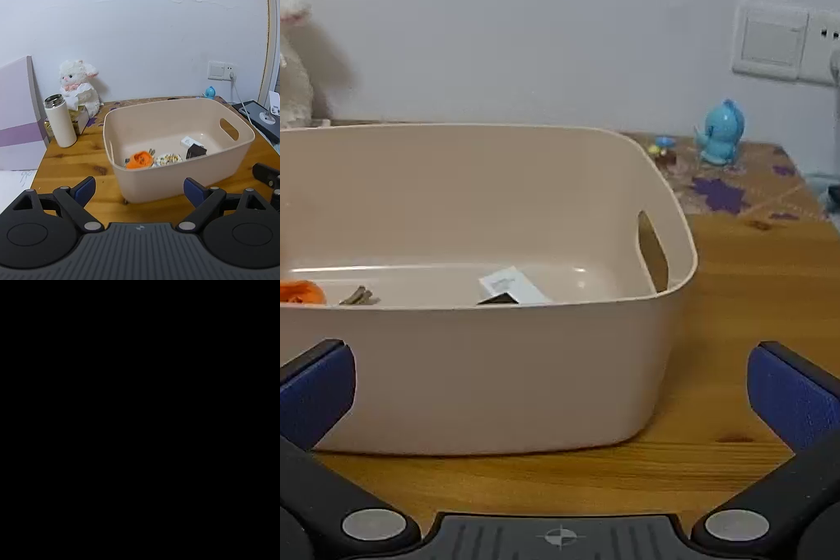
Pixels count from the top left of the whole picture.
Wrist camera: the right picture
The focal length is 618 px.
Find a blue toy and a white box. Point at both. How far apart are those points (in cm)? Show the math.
Blue toy: at (722, 130), depth ~ 66.5 cm
White box: at (514, 281), depth ~ 44.1 cm
Difference across the image ~ 25.3 cm
Depth difference = 66.5 - 44.1 = 22.4 cm
Distance = sqrt(difference across the image**2 + depth difference**2) = sqrt(25.3**2 + 22.4**2) = 33.8 cm
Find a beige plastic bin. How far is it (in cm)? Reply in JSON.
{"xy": [432, 367], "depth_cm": 26.9}
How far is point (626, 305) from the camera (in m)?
0.264
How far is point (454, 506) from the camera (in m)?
0.292
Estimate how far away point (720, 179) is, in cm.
65.1
